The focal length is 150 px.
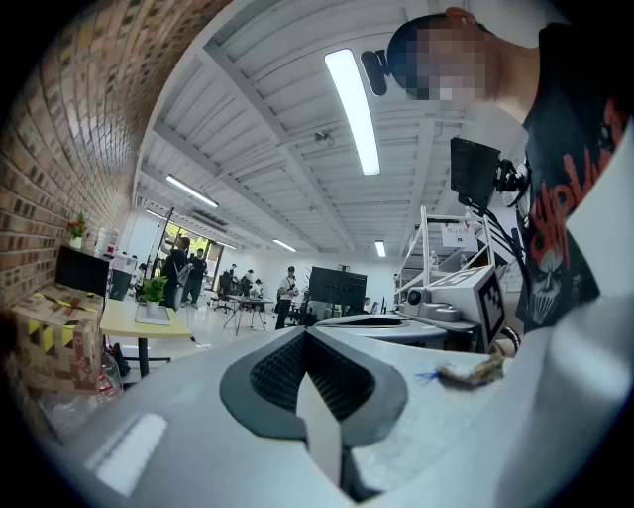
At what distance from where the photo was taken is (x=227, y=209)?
3.879 meters

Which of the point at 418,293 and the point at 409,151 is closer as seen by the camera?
the point at 418,293

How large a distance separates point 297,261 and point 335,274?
2201mm

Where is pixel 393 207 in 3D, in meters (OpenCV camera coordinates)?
(1.427, -0.869, 2.685)

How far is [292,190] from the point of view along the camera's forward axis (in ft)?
8.842

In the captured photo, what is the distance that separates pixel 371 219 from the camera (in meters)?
3.300

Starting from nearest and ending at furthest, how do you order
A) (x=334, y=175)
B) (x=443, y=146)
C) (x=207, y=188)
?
(x=443, y=146), (x=334, y=175), (x=207, y=188)

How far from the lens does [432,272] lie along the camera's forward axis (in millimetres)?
995

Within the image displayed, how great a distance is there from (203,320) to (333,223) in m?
3.781

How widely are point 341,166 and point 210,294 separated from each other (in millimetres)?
5569

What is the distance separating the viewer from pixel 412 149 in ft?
4.685

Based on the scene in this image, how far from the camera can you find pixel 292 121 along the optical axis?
1.394 metres

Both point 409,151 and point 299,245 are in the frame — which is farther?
point 299,245

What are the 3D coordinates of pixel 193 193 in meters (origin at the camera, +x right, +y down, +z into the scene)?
(-2.458, -1.142, 2.308)

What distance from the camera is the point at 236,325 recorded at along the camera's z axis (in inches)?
114.83

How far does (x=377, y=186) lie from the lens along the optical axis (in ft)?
7.298

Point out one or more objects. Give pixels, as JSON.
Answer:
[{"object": "table", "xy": [126, 322]}, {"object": "flower", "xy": [152, 289]}]

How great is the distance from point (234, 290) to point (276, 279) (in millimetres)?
1399
